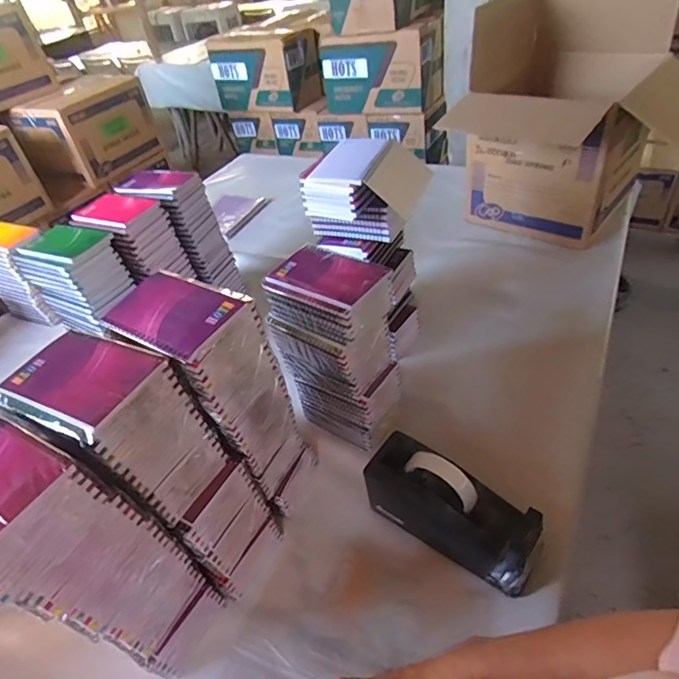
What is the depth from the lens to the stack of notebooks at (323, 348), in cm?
65.3
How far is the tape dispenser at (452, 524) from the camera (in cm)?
56.1
